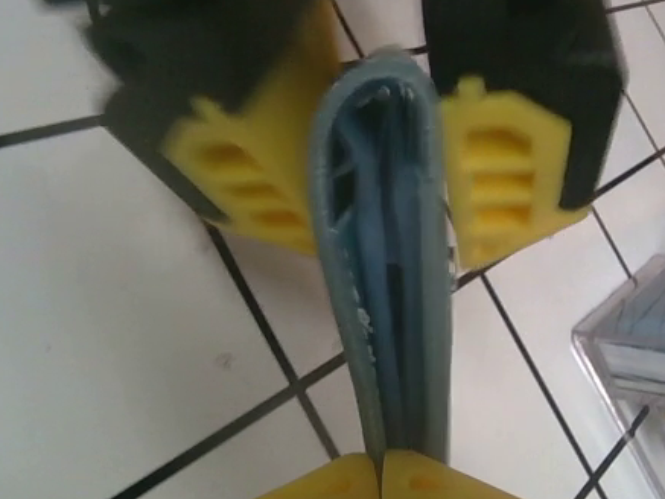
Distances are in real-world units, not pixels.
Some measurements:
Pixel x=589, y=435 and pixel x=187, y=285 are 18.1 centimeters apart.
Pixel x=589, y=435 sits 24.8 centimeters from the camera.
From the viewpoint of this photo, pixel x=155, y=282 is 17.7 centimeters away.
In camera coordinates, pixel x=321, y=201 has a depth of 8.9 centimeters.
Seen from the camera, pixel x=487, y=420 lies at a depth of 22.3 centimeters.
Measured from the camera, pixel x=662, y=130 is 38.2 centimeters away.
